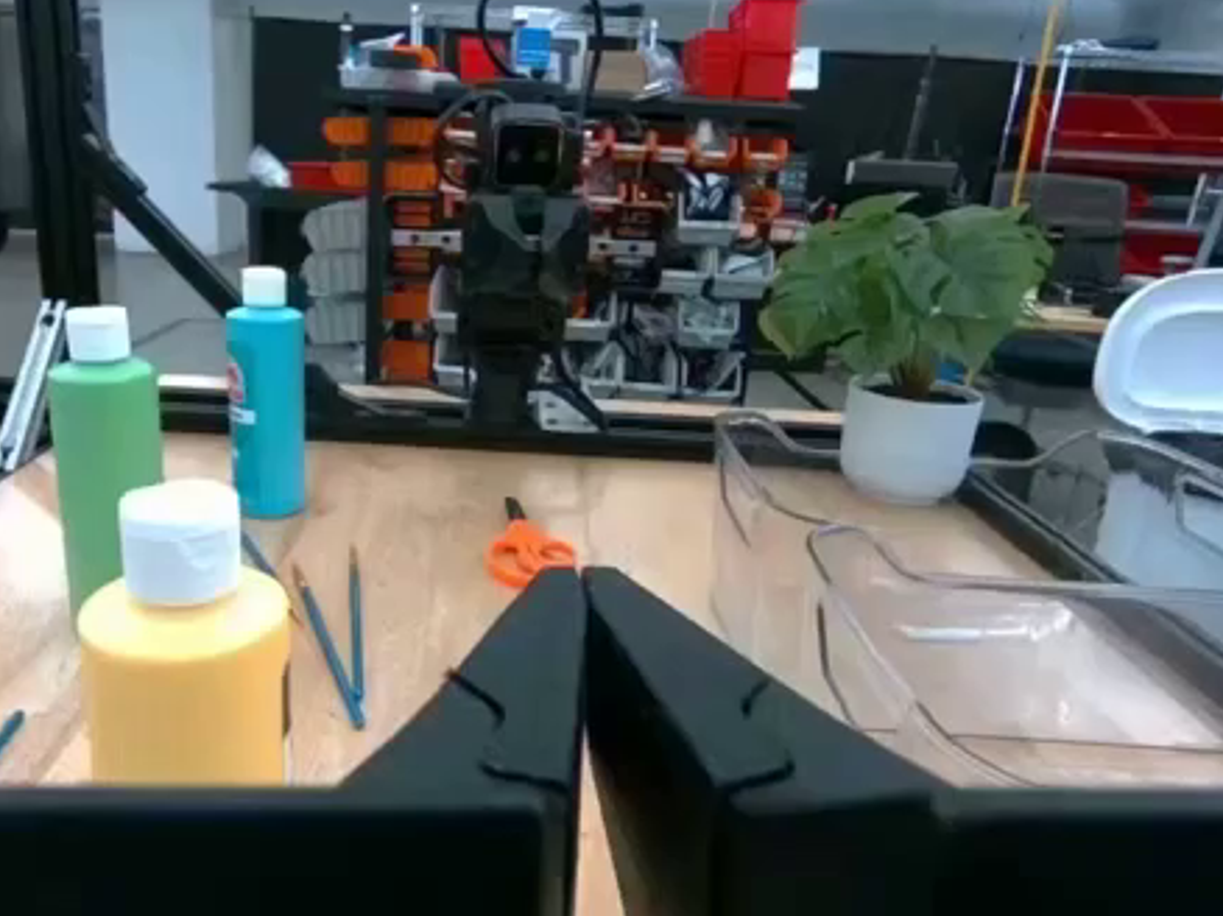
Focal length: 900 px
Input: With equal real widths, which would appear narrower in the image: the yellow bottle at (182, 624) or the green bottle at (107, 383)?
a. the green bottle b. the yellow bottle
Output: a
Input: Cropping slivers off the image's upper edge, which object is lost sooner, the yellow bottle at (182, 624) or the green bottle at (107, 383)?
a. the yellow bottle b. the green bottle
Output: b
Input: If the rule is 'grab the white cap at (177, 515) unless it is closer to the camera than the green bottle at (107, 383)', should the white cap at (177, 515) be grabbed?
a. yes b. no
Output: b
Input: Would the green bottle at (107, 383) survive a crop that discards the left half of the image?
a. no b. yes
Output: a
